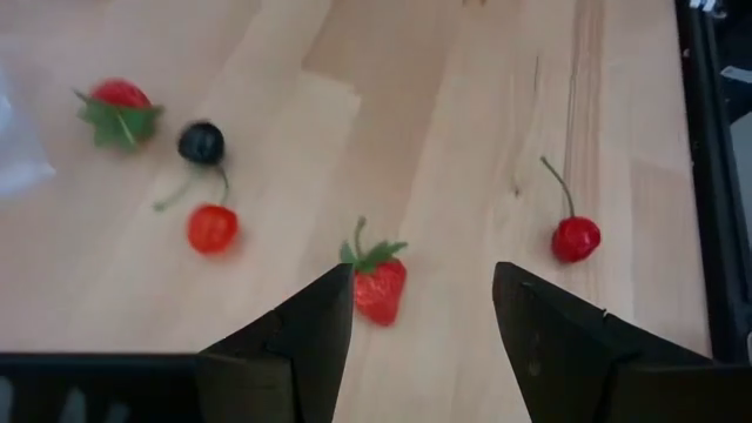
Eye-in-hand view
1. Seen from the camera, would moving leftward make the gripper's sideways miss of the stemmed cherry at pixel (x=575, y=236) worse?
Yes.
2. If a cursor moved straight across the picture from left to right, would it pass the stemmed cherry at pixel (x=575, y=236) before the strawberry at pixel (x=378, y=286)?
No.
